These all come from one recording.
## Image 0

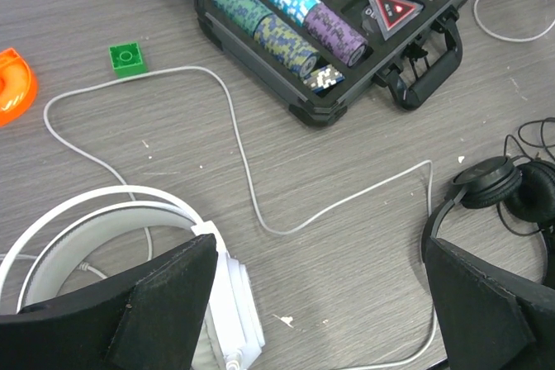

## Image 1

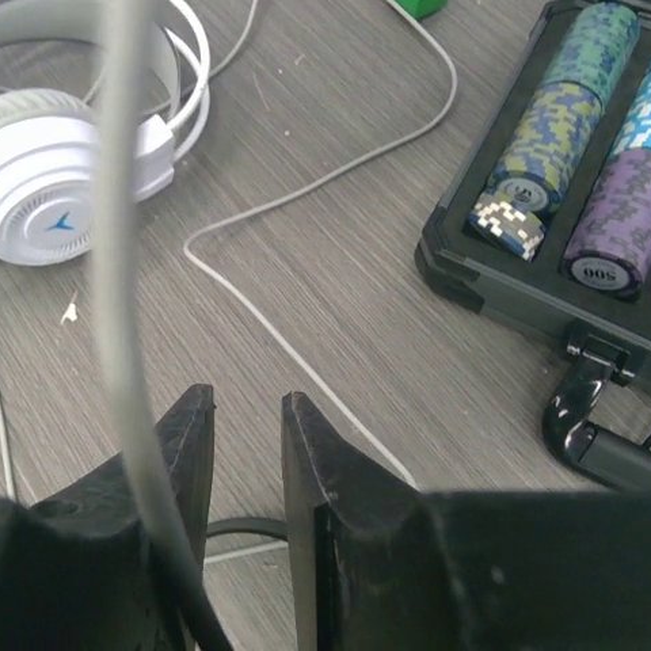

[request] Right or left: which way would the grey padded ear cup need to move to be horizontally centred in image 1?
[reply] right
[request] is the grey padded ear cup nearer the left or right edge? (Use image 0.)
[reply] right
